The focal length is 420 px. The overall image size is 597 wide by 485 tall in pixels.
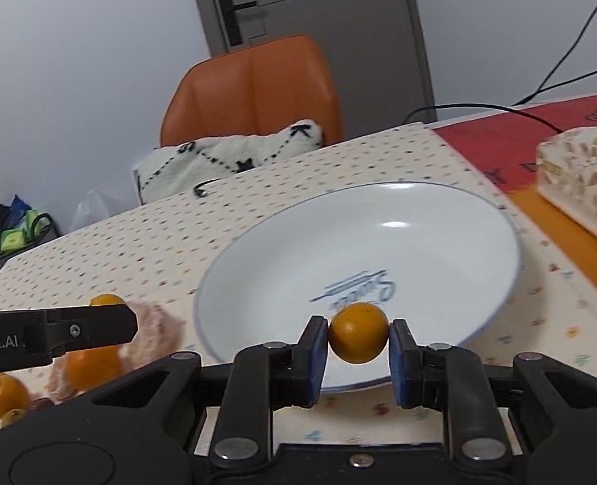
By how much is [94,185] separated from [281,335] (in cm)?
180.8

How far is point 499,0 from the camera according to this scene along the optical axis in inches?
37.14

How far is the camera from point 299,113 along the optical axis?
0.91 meters

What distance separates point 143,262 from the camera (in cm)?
43.0

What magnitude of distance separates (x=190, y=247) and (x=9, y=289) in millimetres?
309

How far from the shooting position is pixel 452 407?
0.07 m

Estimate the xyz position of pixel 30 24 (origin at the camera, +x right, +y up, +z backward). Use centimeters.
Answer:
(-123.0, 92.2, -139.9)

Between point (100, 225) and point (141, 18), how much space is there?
51.26 inches

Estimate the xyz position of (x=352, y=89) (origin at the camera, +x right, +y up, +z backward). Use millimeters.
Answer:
(219, 650, -1698)

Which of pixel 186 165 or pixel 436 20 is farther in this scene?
pixel 436 20

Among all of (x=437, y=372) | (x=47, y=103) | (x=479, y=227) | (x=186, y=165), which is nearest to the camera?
(x=437, y=372)

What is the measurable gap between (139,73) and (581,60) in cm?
158.8

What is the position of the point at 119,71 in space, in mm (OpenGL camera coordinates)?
(-780, 700, -1566)

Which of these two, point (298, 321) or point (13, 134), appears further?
point (13, 134)

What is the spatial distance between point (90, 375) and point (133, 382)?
0.22 m

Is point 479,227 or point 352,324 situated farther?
point 479,227

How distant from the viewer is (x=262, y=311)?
287mm

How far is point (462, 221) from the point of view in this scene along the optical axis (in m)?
0.27

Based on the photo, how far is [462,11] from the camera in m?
1.19

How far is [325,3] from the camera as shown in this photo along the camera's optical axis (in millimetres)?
1514

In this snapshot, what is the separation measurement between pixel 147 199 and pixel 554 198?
2.845 feet

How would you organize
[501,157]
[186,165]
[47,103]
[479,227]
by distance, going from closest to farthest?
[479,227]
[501,157]
[186,165]
[47,103]

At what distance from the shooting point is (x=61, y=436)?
5.7 centimetres
